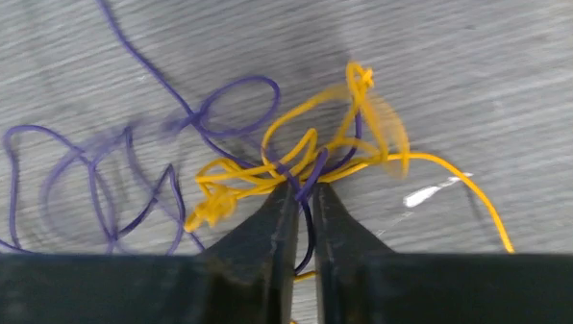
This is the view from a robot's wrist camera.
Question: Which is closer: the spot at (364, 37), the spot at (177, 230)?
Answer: The spot at (364, 37) is closer to the camera.

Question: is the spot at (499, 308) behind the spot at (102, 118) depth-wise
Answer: no

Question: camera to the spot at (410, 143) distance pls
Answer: The depth is 14.4 cm.

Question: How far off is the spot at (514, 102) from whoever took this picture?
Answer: I'd estimate 13.4 cm.

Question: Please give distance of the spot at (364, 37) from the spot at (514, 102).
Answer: Around 5.5 cm, point to point.

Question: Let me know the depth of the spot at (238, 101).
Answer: 15.0 cm from the camera.

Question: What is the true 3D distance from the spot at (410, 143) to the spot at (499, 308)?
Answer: Best guess: 11.7 cm.

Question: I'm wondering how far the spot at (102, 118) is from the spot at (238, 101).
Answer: About 5.4 cm.

